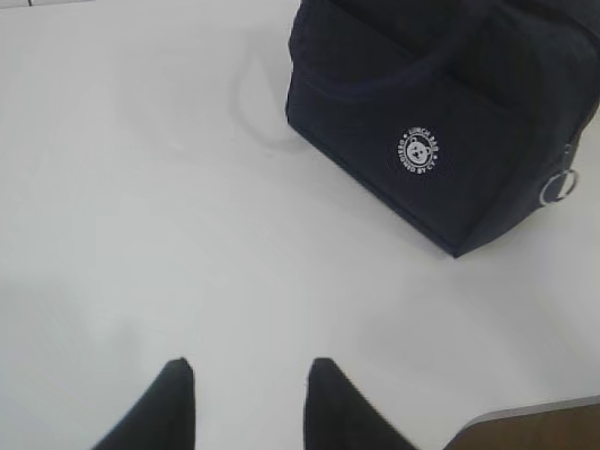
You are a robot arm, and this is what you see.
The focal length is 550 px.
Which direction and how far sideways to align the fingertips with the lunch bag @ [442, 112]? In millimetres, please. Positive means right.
136
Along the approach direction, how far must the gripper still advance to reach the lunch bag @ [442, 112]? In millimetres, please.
293
